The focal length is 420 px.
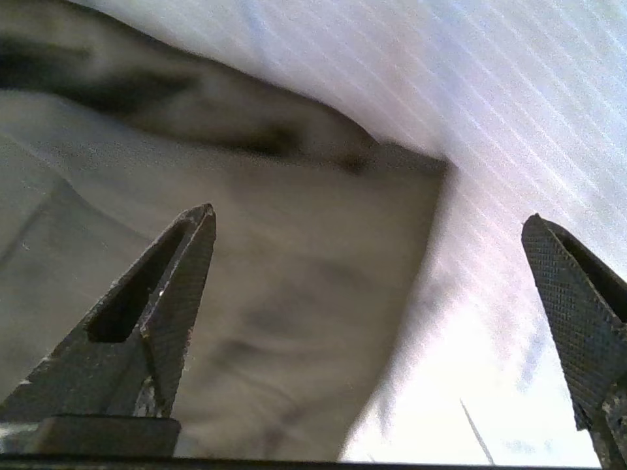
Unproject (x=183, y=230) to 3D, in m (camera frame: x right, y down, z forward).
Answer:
(-0.032, -0.001, 0.107)

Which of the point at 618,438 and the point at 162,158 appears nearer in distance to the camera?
the point at 618,438

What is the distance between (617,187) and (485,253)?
0.054 meters

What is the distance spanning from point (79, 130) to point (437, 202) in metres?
0.147

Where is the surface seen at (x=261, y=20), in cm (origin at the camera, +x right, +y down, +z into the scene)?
(-1.9, -8.1, 15.9)

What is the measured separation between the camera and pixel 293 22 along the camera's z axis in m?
0.156

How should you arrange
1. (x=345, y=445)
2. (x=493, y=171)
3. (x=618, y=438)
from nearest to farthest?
(x=618, y=438), (x=493, y=171), (x=345, y=445)

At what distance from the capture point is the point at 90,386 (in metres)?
0.067

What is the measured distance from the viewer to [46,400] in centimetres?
6.4

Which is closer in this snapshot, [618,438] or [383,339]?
[618,438]

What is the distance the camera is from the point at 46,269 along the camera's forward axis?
0.207m

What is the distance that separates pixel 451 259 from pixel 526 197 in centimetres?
3.9

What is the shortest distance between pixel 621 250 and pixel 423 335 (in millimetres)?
90

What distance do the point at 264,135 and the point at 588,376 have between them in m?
0.131

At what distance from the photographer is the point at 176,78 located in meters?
0.166

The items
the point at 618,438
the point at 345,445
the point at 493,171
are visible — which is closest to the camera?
the point at 618,438

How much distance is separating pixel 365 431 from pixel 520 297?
0.376 feet

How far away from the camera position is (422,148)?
0.160 m

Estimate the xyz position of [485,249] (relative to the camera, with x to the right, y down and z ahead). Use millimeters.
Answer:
(72, 6, 172)

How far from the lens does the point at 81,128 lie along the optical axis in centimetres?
17.5

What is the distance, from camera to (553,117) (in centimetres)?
14.6

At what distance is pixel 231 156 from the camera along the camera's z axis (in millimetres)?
169

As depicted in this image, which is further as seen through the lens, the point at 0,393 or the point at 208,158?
the point at 0,393
